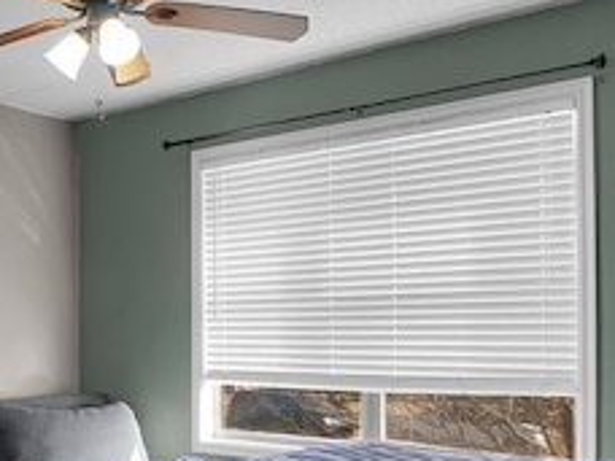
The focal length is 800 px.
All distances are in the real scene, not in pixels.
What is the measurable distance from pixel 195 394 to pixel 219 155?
1377mm

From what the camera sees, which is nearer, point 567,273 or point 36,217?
point 567,273

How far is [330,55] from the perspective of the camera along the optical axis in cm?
437

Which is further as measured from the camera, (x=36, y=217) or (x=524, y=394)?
(x=36, y=217)

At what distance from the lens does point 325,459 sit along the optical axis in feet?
10.6

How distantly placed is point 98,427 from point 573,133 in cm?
267

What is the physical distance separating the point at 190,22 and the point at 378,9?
1312 millimetres

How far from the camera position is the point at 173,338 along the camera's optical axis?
4.69 metres

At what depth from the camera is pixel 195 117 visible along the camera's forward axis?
15.7 ft

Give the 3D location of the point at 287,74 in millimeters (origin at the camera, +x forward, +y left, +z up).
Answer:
(4548, 146, 817)

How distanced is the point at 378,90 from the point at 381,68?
10cm

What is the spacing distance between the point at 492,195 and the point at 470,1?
84cm

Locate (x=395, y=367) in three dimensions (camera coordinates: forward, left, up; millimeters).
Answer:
(4101, -401, -684)

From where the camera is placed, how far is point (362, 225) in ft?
14.0

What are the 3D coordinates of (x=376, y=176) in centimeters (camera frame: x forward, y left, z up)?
(425, -30, 25)

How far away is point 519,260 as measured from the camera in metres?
3.90

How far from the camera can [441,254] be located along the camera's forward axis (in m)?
4.06

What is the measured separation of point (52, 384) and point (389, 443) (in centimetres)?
221

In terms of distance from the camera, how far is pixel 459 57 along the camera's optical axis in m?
4.11

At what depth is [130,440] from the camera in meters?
4.43
